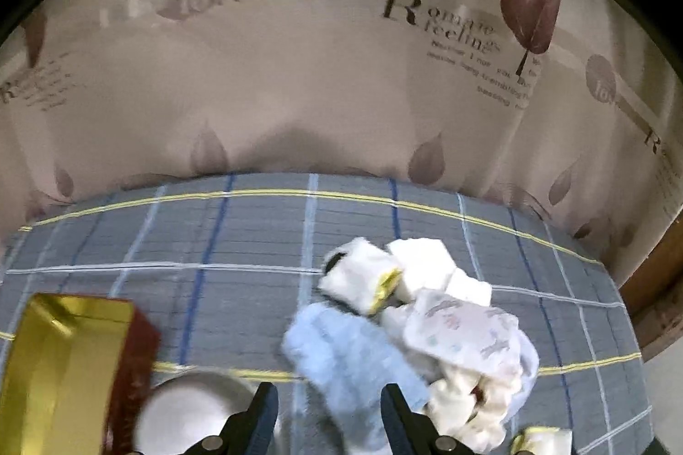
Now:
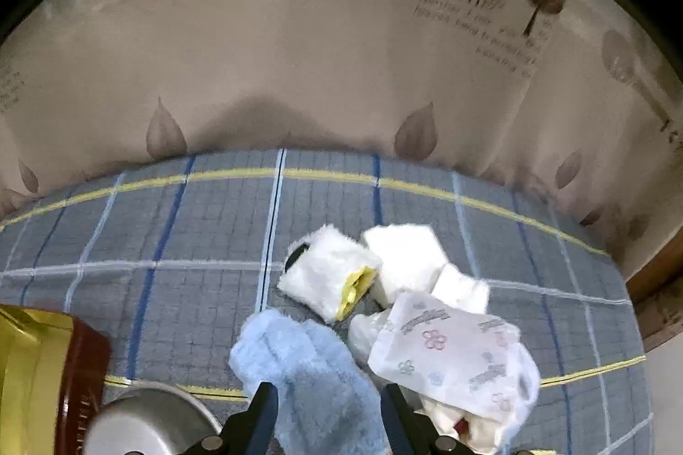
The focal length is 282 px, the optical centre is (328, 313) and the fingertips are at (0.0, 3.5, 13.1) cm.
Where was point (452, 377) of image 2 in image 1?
[468, 347]
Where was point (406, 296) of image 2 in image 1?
[426, 291]
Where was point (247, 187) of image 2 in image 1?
[285, 204]
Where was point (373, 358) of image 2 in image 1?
[406, 334]
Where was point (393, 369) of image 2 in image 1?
[423, 341]
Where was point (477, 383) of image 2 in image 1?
[487, 353]
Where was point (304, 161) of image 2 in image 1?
[333, 183]
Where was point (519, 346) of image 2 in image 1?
[519, 332]
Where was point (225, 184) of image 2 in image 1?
[265, 200]
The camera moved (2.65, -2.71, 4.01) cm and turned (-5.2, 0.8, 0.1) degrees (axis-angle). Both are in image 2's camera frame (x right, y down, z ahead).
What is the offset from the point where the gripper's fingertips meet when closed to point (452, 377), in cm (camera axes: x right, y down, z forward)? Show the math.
Same point in image 1: (468, 347)
Lens distortion: large, but it has little effect on this depth
Without the rotation = (468, 347) rotated by (5.2, -0.8, -0.1) degrees = (462, 321)
Parallax in y = 321 - 377 = -56 px
Pixels from centre = 321 - 313 = 8 px
Depth = (focal length · move down - pixels from centre · move ahead) / parallax = (282 · (-2.71) - 8 · 4.01) / (-56) = (-764.22 - 32.08) / (-56) = -796.3 / (-56) = 14.2 cm
Right of the camera ≈ 6.9 cm
Down from the camera ≈ 3.5 cm
Offset = (right, down, depth) - fingertips = (6.9, 3.5, 14.2) - (0.0, 3.5, 13.1) = (6.9, 0.0, 1.1) cm
Would the fingertips close on that exact spot? no
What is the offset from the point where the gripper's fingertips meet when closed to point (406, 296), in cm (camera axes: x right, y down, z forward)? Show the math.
Same point in image 1: (426, 291)
Lens distortion: small
Without the rotation = (426, 291) rotated by (5.2, -0.8, -0.1) degrees = (423, 265)
Parallax in y = 265 - 296 = -31 px
Pixels from centre = 265 - 313 = -48 px
Depth = (focal length · move down - pixels from centre · move ahead) / parallax = (282 · (-2.71) - (-48) · 4.01) / (-31) = (-764.22 - (-192.48)) / (-31) = -571.74 / (-31) = 18.4 cm
Right of the camera = (x - centre x) · depth / focal length = (406 - 328) · 18.4 / 282 = 5.1 cm
Down from the camera = (y - centre y) · depth / focal length = (296 - 313) · 18.4 / 282 = -1.1 cm
Offset = (right, down, depth) - fingertips = (5.1, -1.1, 18.4) - (0.0, 3.5, 13.1) = (5.1, -4.6, 5.3) cm
Would the fingertips close on that exact spot? no
